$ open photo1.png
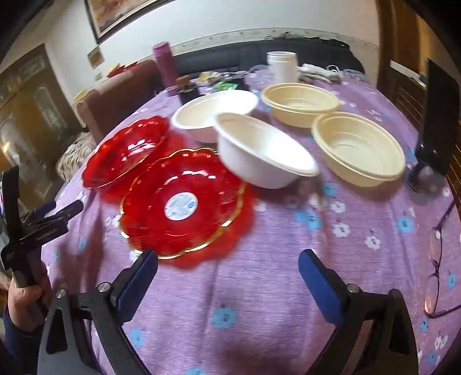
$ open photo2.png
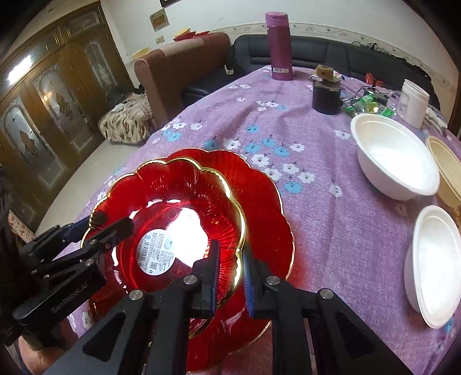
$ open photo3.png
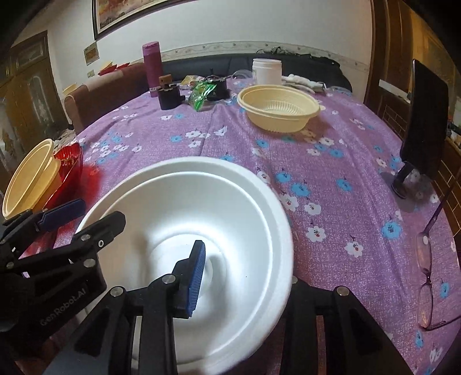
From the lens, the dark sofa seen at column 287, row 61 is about 1069 millimeters away.
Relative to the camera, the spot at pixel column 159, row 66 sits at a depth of 463 millimeters.
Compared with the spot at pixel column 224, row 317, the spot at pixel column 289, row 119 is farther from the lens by 137 millimeters.
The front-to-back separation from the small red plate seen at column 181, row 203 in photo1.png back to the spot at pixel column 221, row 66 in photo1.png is 1013 millimeters.
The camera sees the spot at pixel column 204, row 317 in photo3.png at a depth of 102 millimeters.
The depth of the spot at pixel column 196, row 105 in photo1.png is 354 millimeters.
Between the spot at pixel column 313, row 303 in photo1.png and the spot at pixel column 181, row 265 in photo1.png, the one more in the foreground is the spot at pixel column 313, row 303 in photo1.png.
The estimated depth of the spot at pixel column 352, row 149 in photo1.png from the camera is 262 millimeters.
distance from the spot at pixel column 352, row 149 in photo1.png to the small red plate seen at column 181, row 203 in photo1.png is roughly 315 millimeters
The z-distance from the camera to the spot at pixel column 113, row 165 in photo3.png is 247 millimeters.
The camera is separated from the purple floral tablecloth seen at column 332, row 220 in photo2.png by 164 millimeters.
